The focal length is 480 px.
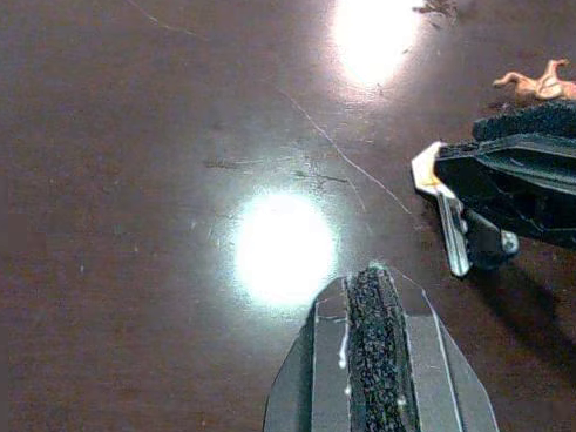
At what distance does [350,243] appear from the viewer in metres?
0.16

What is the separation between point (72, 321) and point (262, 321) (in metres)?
0.06

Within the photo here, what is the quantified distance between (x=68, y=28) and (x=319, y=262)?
144mm

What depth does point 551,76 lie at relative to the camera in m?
0.20

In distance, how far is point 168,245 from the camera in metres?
0.15

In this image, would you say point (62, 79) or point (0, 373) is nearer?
point (0, 373)

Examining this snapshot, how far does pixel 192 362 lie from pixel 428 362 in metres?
0.08

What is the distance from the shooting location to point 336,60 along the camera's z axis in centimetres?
20.5

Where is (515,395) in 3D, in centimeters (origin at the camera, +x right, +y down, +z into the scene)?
(6.8, 5.3, 13.6)

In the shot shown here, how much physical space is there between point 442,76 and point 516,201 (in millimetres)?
87

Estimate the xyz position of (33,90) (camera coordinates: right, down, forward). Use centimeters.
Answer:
(-9.5, -4.7, 18.4)

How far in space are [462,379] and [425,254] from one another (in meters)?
0.09

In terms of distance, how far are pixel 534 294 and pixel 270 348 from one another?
0.293ft

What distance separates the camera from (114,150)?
173mm

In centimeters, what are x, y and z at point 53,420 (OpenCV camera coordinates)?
(-6.2, 5.4, 12.7)

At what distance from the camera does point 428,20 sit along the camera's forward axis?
0.732ft

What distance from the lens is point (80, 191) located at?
163 millimetres

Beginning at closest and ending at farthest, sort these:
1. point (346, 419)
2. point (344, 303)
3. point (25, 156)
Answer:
point (346, 419), point (344, 303), point (25, 156)

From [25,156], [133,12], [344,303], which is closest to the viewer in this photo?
[344,303]

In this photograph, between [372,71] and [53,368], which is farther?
[372,71]

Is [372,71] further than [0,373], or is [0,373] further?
[372,71]

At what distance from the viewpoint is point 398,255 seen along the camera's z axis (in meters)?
0.16

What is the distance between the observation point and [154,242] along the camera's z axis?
15.5cm
